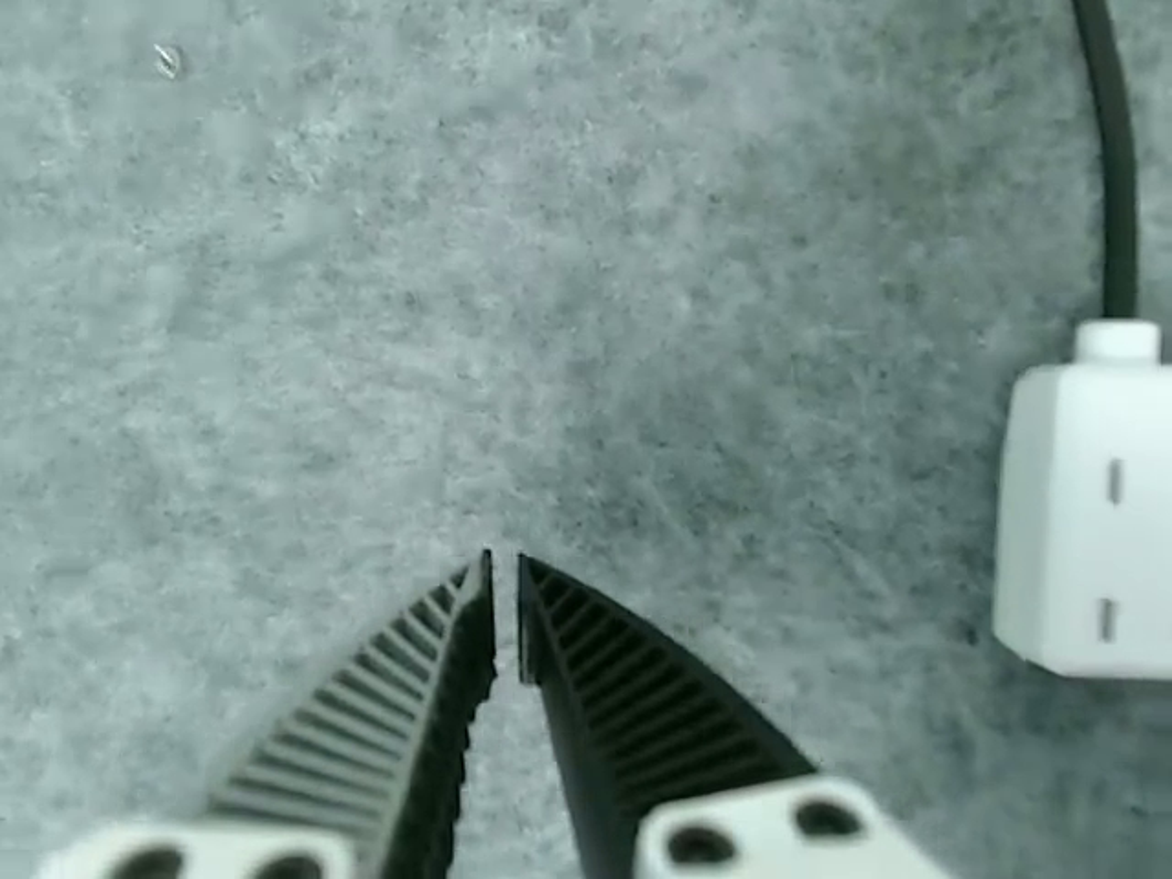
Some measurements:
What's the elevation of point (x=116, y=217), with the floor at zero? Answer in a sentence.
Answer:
It's 0.0 cm up.
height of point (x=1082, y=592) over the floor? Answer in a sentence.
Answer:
Its height is 1.9 cm.
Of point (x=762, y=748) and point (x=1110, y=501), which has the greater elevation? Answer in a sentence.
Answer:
Point (x=762, y=748) is higher.
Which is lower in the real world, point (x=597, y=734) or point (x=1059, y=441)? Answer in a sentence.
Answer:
It's point (x=1059, y=441).
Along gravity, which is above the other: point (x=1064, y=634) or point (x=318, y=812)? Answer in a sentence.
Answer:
Point (x=318, y=812) is higher.
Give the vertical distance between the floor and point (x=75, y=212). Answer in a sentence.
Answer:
It's 0.0 cm up.
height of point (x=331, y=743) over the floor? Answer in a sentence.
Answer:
It's 6.9 cm up.
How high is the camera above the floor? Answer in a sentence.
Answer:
The camera is at 15.2 cm.
